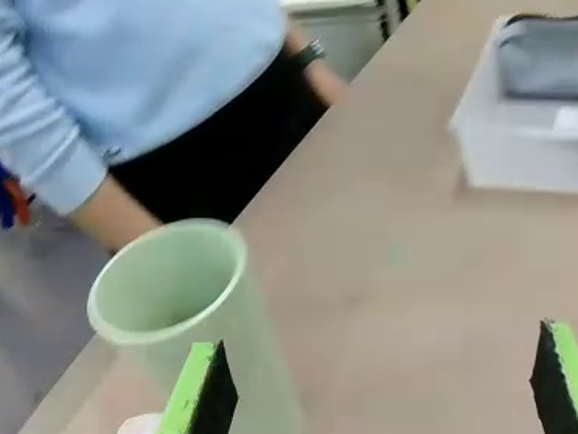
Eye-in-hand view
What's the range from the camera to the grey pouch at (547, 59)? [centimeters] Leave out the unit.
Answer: 59.0
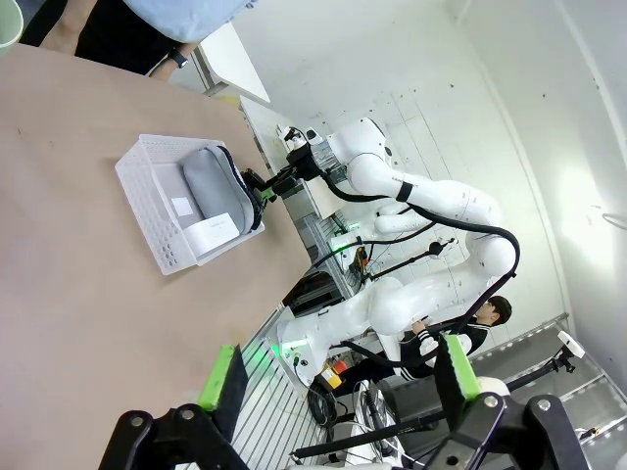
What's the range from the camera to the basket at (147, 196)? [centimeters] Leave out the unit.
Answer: 47.9
